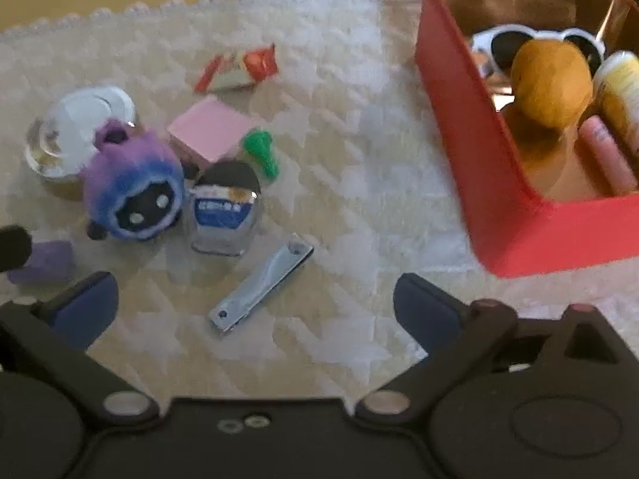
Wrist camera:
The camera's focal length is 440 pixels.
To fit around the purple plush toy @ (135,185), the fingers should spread 1.9in.
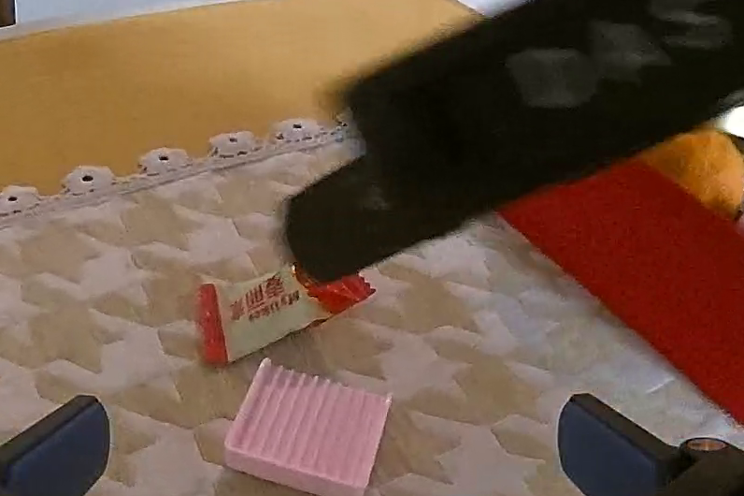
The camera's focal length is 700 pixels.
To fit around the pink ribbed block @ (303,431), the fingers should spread 1.7in.
